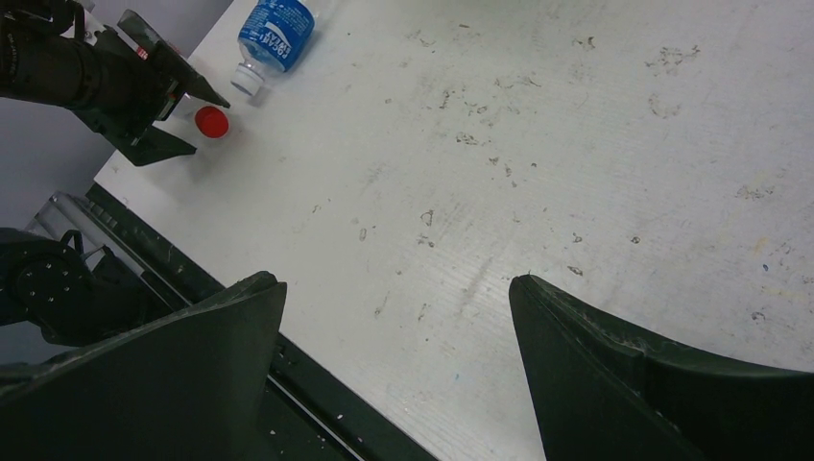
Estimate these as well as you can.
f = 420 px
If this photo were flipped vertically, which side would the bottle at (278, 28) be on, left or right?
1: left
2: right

1

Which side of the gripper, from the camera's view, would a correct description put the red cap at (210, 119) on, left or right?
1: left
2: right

1

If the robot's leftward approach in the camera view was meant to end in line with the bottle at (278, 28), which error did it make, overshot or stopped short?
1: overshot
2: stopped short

2

